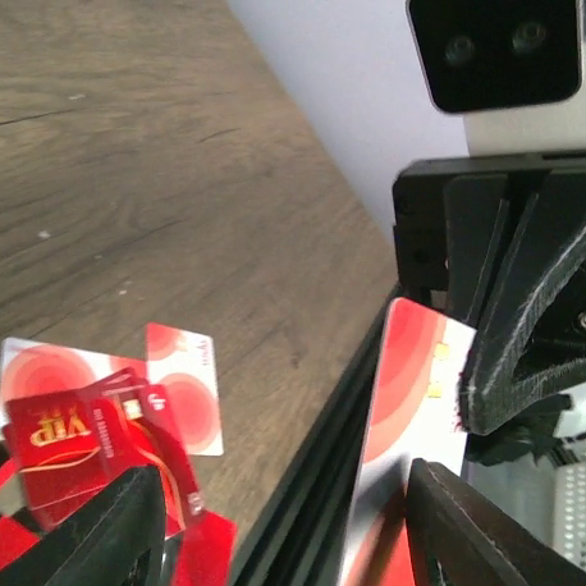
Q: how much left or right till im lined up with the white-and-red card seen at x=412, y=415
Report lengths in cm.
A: 2.5 right
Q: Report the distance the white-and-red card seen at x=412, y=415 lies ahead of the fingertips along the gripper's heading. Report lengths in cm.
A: 1.1
